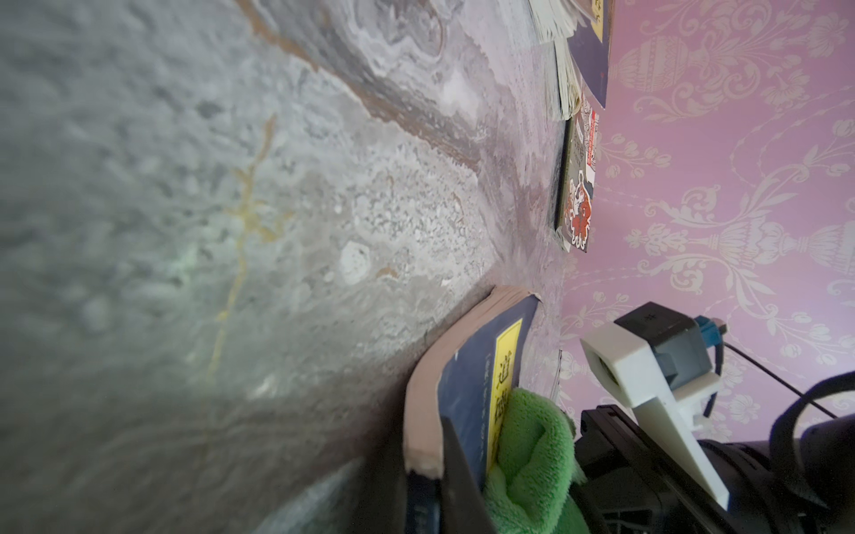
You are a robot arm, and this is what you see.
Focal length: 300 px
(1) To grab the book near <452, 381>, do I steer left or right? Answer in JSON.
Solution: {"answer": "right"}
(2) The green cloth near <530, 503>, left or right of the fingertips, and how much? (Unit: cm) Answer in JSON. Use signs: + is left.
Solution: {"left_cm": -5.0}
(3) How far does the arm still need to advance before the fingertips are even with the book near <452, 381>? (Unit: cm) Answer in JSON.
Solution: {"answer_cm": 1.8}
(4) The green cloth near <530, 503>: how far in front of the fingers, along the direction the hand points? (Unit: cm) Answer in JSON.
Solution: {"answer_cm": 1.5}
